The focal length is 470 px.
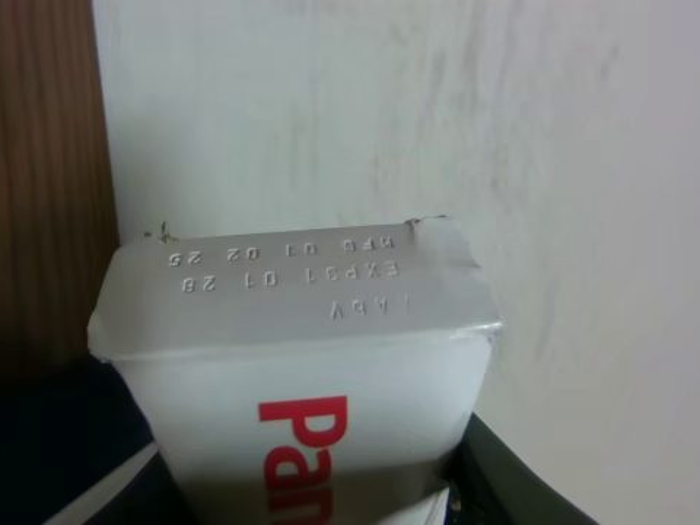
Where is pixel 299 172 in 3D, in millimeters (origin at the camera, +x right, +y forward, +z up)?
(-18, 169, 32)

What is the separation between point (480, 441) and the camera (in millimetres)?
71

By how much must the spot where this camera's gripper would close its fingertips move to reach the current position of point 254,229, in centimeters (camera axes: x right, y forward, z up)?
(-2.9, 8.3, 4.7)

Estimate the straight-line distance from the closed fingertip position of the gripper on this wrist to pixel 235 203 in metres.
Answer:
0.106

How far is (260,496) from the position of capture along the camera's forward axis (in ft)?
0.228

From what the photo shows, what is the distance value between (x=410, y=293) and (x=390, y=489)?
0.032 metres

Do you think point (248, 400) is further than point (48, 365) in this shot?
No

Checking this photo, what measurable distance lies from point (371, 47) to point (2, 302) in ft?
0.461

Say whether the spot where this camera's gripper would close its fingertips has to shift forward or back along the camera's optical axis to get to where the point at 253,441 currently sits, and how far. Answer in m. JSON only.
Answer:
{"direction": "back", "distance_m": 0.032}

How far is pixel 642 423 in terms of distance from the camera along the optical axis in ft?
0.590

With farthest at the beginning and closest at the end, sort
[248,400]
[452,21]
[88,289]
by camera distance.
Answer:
[88,289] > [452,21] > [248,400]

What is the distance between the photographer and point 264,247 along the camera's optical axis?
64 mm

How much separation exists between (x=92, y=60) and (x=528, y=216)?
16.4 centimetres

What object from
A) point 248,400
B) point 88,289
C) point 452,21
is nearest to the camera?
point 248,400

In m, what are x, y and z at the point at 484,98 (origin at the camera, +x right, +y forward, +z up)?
(0.043, 0.154, 0.052)

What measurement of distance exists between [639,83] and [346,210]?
98mm

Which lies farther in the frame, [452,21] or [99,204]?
[99,204]

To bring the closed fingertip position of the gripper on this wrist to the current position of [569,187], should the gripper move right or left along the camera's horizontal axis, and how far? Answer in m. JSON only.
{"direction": "right", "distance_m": 0.078}

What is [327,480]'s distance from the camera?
69 mm

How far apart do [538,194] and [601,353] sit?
0.205 feet

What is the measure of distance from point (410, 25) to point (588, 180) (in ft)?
0.247

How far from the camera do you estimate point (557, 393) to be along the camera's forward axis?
181mm

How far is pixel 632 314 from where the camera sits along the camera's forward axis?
0.552 feet

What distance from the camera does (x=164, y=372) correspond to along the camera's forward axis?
2.14 inches

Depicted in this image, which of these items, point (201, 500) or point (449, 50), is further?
point (449, 50)

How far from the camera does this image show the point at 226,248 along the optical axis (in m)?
0.064

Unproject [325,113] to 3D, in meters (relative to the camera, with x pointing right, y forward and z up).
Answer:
(-0.009, 0.162, 0.051)
